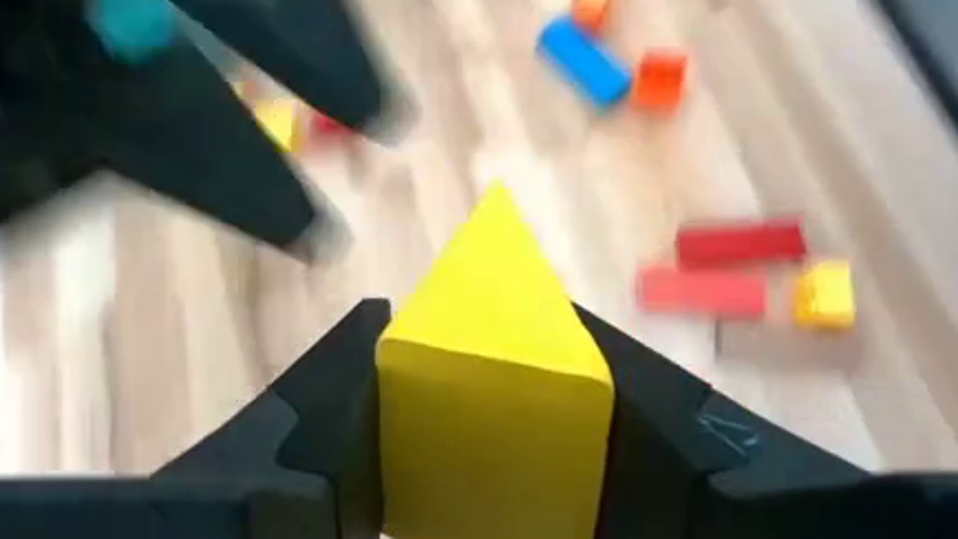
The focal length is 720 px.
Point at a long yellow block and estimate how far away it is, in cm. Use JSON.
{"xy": [495, 378], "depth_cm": 7.7}
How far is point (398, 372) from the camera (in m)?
0.080
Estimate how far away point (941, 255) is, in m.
0.450
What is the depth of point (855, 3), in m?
0.526
